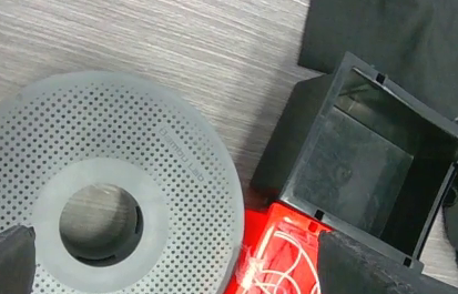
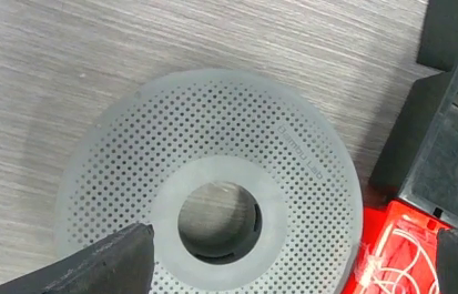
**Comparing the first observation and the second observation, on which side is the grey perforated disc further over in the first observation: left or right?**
Left

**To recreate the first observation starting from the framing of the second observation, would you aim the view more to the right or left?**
Right

